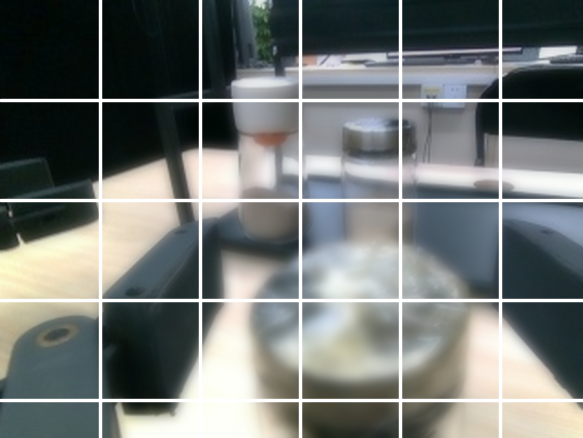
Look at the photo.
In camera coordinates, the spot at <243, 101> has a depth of 31.7 cm.
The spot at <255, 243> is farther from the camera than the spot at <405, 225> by 6.1 cm.
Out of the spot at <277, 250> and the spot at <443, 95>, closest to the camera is the spot at <277, 250>.
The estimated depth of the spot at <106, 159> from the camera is 171.0 cm.
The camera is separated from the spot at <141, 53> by 177.7 cm.
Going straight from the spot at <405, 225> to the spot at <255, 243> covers 13.9 cm.
